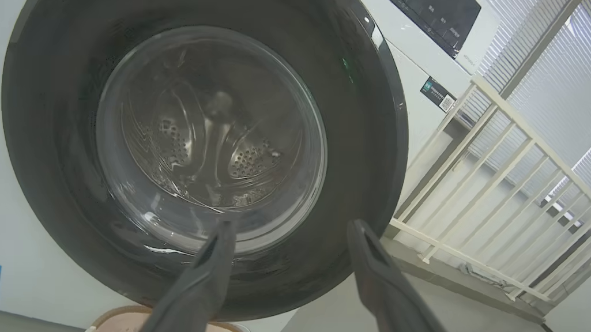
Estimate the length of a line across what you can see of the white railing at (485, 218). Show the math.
True size: about 95.5 cm
Endpoints: (444, 259), (553, 151)
Apparent size = sqrt((553 - 444)^2 + (259 - 151)^2) = 153 px
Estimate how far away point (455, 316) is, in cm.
162.6
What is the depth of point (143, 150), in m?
0.43
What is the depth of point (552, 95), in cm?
149.6
